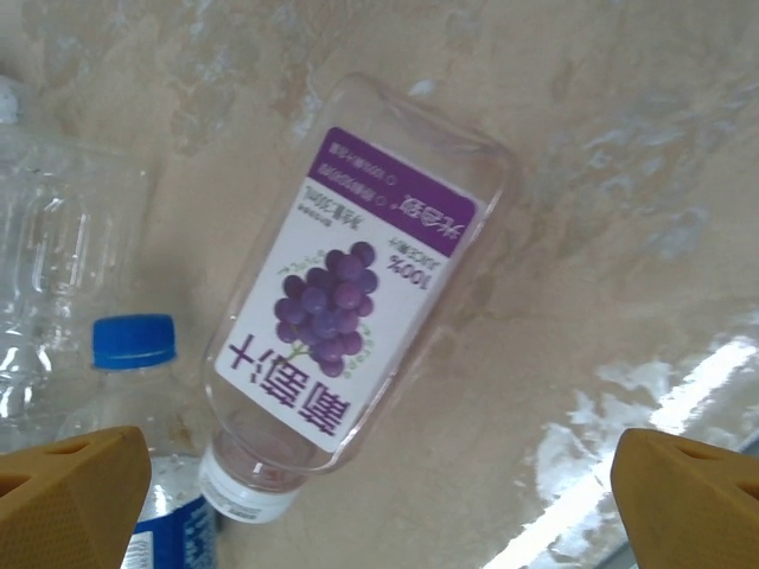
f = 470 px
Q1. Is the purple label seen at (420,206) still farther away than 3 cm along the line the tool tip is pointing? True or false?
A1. true

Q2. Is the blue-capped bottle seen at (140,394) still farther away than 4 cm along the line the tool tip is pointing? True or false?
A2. true

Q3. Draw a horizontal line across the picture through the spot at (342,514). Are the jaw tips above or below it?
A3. In the picture, the jaw tips are above the spot at (342,514).

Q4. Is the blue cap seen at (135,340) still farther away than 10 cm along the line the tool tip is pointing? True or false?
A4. false

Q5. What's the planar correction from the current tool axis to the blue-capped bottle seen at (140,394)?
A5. Shift 0.100 m to the left and 0.057 m down.

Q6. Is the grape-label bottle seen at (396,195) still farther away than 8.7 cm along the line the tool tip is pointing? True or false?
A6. false

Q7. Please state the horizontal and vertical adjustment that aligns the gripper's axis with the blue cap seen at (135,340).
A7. Aligning the claw with the blue cap seen at (135,340) in the gripper's own frame takes 0.095 m to the left and 0.029 m down.

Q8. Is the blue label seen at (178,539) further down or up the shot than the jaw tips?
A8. The blue label seen at (178,539) is further down in the shot.

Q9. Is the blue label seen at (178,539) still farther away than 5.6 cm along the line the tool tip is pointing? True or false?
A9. false

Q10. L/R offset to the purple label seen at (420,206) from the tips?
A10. Probably 0.011 m to the right.

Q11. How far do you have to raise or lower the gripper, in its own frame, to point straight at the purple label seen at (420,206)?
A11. The TCP, moving up or down in the gripper frame to center on the purple label seen at (420,206), needs to go 0.030 m up.

